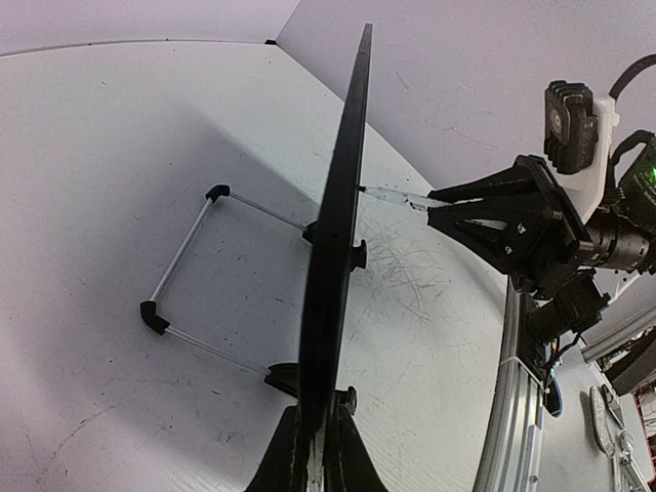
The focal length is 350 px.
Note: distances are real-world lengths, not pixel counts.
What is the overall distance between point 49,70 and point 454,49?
0.659 m

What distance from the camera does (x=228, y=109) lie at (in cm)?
42.8

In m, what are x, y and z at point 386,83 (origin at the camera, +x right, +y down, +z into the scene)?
(0.138, -0.318, 0.656)

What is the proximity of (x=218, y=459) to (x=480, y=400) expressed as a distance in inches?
12.32

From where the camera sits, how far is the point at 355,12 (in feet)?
2.037

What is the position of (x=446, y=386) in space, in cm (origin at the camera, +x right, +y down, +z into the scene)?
(13.8, 16.1, 34.1)

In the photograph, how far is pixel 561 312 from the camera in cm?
44.5

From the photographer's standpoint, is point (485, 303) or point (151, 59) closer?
point (151, 59)

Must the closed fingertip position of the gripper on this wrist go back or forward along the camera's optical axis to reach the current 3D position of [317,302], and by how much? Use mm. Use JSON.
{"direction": "back", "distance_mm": 31}

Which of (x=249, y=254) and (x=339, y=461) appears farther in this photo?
(x=249, y=254)

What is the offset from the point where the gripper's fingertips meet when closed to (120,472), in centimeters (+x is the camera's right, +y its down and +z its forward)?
(-11.5, 8.3, 5.4)

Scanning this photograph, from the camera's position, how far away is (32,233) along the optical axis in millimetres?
196

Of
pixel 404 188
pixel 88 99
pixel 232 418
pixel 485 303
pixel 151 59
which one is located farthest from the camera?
pixel 404 188

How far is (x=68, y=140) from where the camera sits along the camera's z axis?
25.7cm

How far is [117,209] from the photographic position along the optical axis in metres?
0.252

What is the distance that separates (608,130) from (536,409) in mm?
420

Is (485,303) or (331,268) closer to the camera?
(331,268)

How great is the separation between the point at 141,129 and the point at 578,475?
2.589ft

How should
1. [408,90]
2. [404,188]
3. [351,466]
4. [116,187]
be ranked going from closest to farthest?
[351,466] < [116,187] < [404,188] < [408,90]

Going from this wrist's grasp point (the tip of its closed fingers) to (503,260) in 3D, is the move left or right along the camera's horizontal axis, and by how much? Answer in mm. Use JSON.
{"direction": "right", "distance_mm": 128}

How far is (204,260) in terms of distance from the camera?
0.274 m

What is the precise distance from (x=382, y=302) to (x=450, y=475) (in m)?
0.196

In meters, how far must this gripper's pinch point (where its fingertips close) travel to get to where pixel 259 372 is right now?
0.161

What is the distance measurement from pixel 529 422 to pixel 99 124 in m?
0.622

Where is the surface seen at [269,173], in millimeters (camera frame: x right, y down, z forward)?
(-57, -75, 392)

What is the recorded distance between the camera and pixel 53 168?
234 mm

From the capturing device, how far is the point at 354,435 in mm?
74
